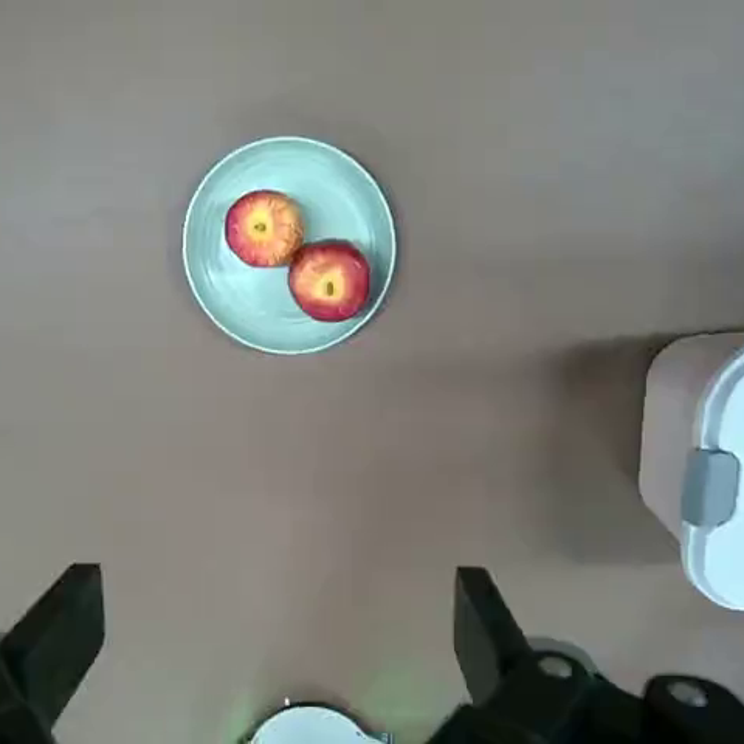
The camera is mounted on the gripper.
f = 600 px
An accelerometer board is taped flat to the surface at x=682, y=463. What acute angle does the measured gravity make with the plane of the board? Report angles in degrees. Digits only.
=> 14
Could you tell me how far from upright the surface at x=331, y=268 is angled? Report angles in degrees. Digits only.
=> 84
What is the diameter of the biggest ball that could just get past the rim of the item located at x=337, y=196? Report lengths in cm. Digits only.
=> 19
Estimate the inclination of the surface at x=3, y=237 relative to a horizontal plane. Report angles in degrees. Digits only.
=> 0
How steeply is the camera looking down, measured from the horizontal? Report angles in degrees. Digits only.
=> 76
